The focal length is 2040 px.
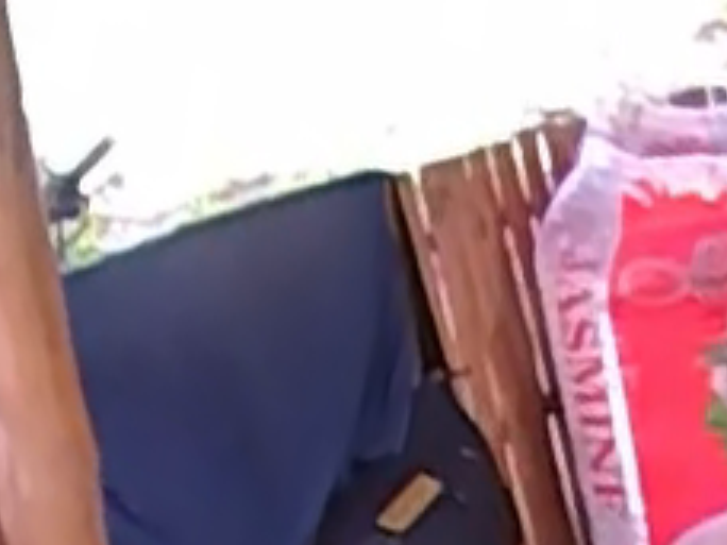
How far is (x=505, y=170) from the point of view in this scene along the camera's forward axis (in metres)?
2.294

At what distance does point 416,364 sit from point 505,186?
11.26 inches

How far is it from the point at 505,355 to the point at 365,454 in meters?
0.259

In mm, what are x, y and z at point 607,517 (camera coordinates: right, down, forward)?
(261, 263, 2183)

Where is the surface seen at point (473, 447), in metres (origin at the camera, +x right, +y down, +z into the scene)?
(0.111, 0.177, 2.056)

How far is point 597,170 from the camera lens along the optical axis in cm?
211.8

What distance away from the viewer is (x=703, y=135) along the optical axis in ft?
7.168

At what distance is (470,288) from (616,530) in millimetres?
303

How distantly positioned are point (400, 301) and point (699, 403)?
34.7 cm

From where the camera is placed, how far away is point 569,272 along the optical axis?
216.6cm

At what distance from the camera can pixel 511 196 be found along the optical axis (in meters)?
2.258

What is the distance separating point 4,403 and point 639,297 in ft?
2.268

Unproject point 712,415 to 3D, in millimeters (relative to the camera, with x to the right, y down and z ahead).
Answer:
(369, 151, 2152)

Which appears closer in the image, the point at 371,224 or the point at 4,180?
the point at 4,180

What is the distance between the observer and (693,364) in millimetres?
2119

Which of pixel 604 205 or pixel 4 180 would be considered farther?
pixel 604 205

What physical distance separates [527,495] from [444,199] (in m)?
0.342

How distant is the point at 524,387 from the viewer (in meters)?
2.225

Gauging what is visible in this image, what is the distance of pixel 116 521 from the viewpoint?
2.019m

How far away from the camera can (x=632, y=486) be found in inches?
82.34
